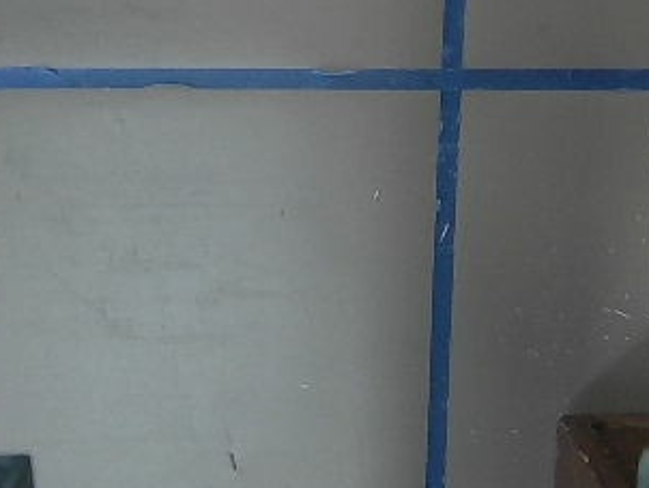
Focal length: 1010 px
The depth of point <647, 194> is 0.479m.
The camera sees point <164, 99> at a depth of 0.470m.
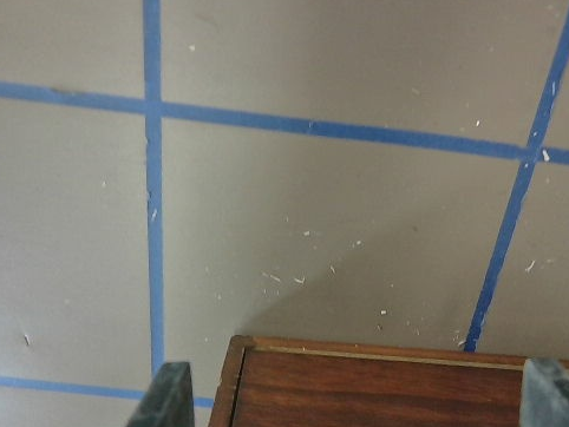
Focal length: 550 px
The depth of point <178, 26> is 0.326m.
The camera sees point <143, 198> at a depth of 0.376m.
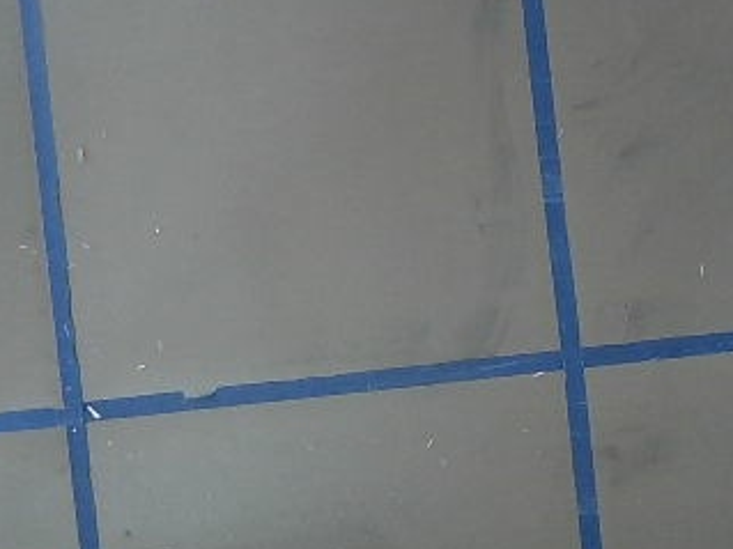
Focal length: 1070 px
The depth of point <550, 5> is 0.508m.
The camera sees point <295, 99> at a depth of 0.522m.
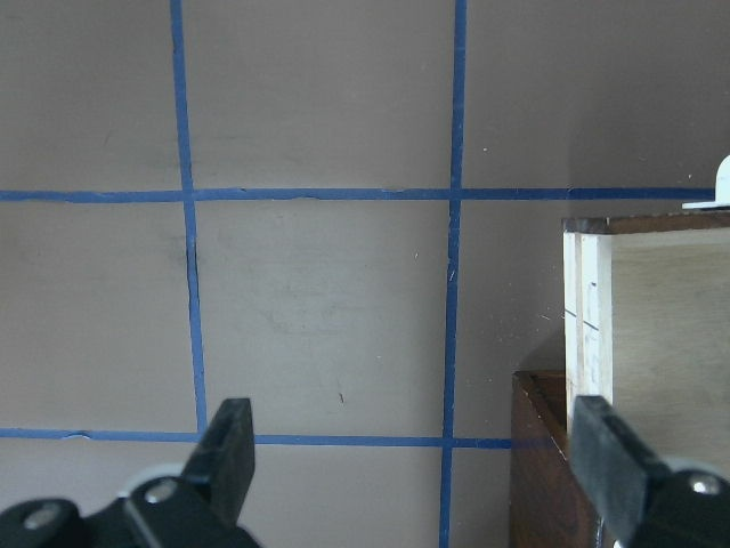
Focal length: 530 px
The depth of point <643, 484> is 0.105m.
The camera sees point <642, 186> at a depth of 0.459m.
